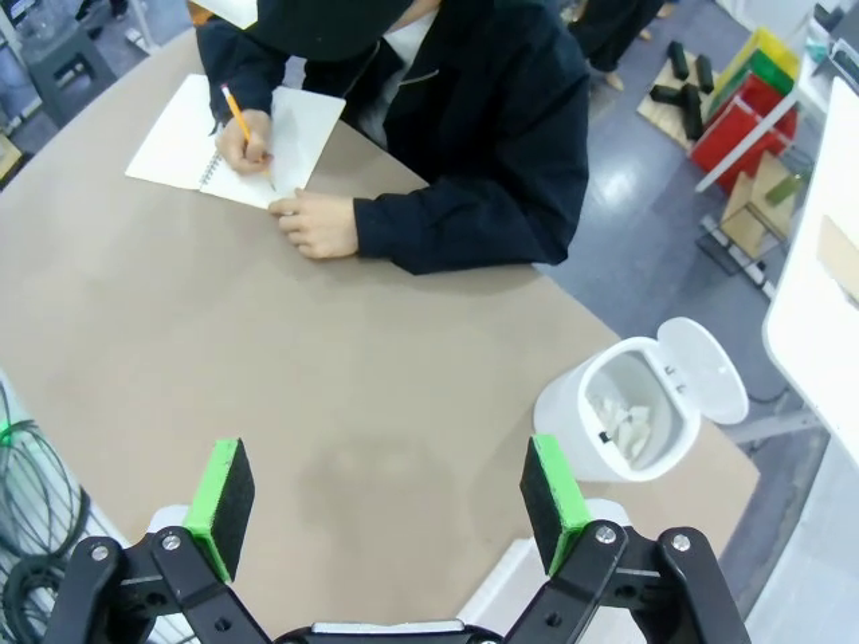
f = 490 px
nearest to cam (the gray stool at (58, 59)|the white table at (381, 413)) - The white table
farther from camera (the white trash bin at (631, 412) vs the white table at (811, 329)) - The white table
